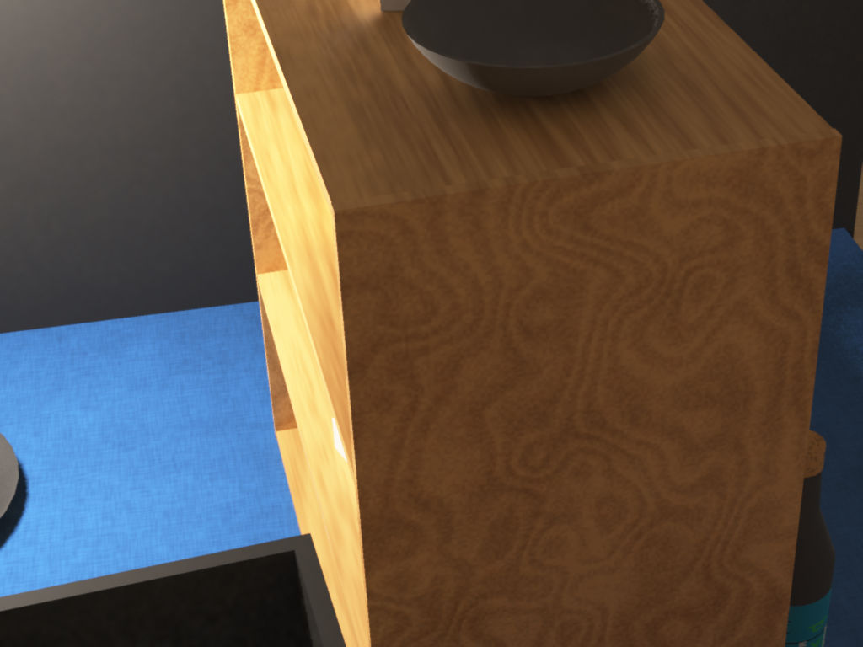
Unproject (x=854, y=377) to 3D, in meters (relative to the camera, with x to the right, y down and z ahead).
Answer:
(0.395, 0.051, 1.483)

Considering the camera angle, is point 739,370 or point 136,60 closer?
point 739,370

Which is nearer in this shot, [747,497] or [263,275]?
[747,497]

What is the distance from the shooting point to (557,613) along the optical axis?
0.919 metres

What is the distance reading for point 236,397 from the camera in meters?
1.498

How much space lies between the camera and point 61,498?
4.534 feet

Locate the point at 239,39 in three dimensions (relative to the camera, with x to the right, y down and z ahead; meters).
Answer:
(-0.148, -0.220, 1.229)

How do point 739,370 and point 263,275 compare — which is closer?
point 739,370

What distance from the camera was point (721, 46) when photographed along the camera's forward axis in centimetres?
88.4

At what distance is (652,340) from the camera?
0.829 meters

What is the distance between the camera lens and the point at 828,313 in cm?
157.5

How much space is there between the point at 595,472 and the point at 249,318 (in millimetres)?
796

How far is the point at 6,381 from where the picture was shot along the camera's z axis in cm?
153.5

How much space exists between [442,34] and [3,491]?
68.1cm

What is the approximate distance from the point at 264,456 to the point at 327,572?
178 mm

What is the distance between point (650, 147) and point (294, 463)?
0.684m

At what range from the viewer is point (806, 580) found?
1.059 m
